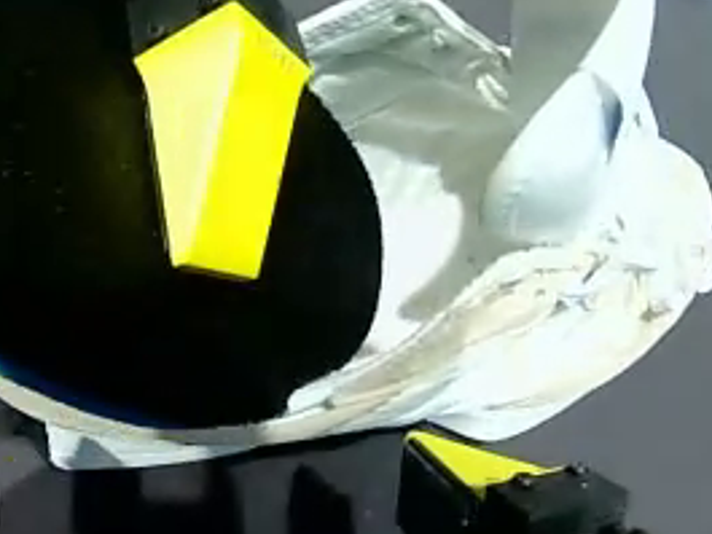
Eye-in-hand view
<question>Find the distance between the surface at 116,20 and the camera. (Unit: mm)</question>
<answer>~78 mm</answer>
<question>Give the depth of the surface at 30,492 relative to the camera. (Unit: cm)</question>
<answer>~16.3 cm</answer>
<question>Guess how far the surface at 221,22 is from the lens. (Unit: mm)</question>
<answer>~76 mm</answer>
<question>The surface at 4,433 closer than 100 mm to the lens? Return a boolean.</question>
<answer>False</answer>
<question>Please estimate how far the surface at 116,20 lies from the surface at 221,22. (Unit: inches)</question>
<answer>~0.7 in</answer>
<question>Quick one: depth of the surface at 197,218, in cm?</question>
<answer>~7.7 cm</answer>
